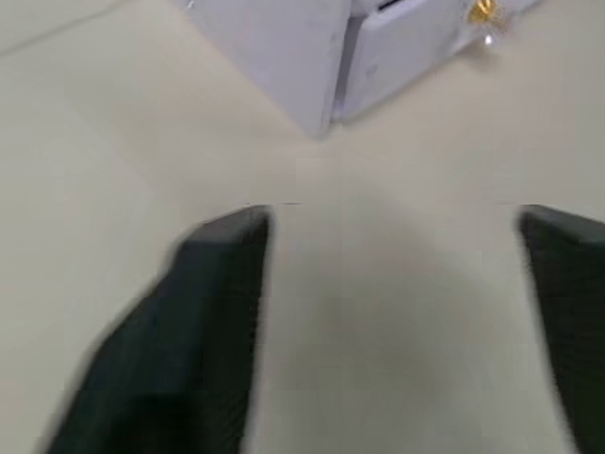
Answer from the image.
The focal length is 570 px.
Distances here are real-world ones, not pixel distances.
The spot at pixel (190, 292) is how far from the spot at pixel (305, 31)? 148 mm
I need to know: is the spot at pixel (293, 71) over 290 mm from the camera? no
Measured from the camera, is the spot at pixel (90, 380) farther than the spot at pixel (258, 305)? no
